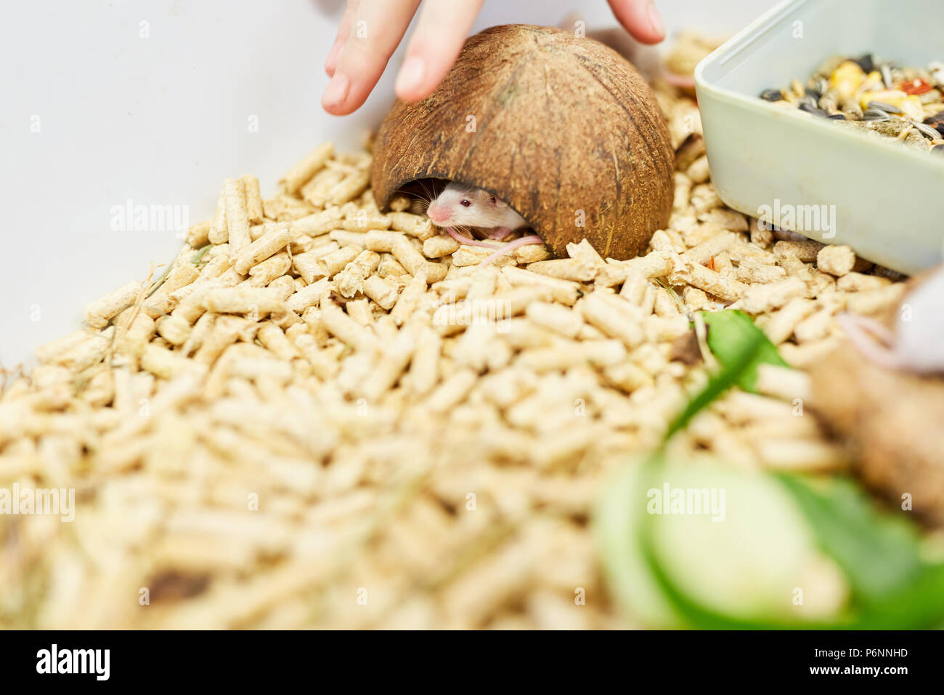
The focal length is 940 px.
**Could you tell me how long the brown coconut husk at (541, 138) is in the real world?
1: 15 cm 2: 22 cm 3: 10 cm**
3

